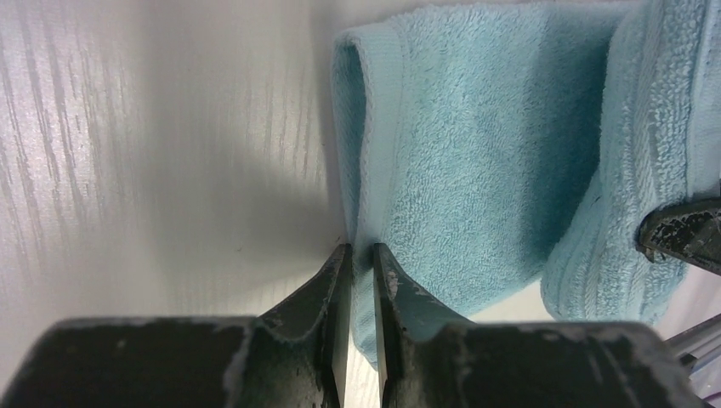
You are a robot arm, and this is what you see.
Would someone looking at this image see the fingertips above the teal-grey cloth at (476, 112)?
no
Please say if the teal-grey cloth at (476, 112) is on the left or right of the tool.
right
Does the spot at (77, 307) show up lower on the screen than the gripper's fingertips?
yes
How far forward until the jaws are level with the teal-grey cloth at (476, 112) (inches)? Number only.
1.5
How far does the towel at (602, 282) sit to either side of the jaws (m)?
right by 0.096
